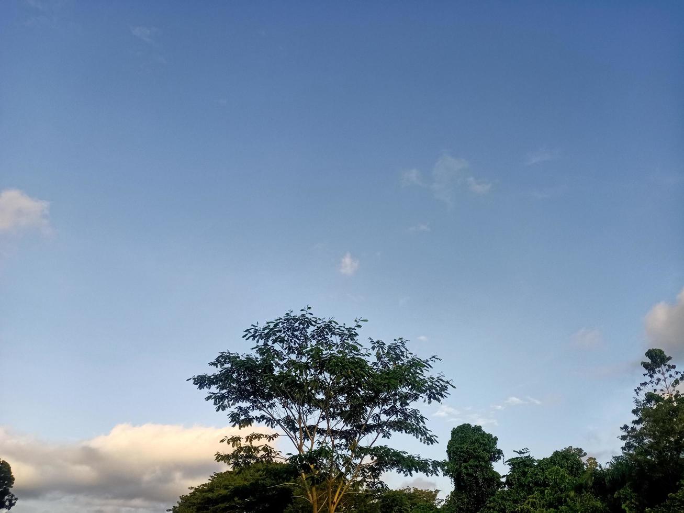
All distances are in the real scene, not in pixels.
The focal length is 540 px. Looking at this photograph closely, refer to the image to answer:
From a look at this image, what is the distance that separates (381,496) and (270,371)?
12715 mm

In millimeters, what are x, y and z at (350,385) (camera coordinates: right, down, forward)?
(376, 5428, 22953)

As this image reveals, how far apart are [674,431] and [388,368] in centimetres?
1135

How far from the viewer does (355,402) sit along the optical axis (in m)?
23.4

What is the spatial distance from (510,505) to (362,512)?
828 centimetres

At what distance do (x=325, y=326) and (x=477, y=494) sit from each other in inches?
572

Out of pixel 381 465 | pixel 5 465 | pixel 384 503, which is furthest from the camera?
pixel 5 465

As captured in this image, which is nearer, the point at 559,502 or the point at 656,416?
the point at 656,416

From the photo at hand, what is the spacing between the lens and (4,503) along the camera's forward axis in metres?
60.9

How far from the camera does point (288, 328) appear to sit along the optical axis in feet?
80.6

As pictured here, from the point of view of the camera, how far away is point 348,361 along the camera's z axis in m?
21.7

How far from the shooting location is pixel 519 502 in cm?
2616

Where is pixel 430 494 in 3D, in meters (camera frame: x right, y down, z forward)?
(7.15, 19.13, 43.69)

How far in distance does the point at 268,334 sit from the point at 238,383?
2.59 metres

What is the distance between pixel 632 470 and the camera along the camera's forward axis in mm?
21547

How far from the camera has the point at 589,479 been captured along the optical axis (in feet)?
78.6

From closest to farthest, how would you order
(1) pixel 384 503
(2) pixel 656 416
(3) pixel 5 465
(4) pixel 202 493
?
1. (2) pixel 656 416
2. (1) pixel 384 503
3. (4) pixel 202 493
4. (3) pixel 5 465

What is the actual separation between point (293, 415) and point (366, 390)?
3.57 meters

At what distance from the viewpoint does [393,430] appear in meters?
24.7

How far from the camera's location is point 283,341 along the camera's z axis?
2448cm

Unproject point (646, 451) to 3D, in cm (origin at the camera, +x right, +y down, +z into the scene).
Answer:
(1175, 752, 2095)

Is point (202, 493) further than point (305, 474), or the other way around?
point (202, 493)

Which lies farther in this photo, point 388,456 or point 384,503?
point 384,503
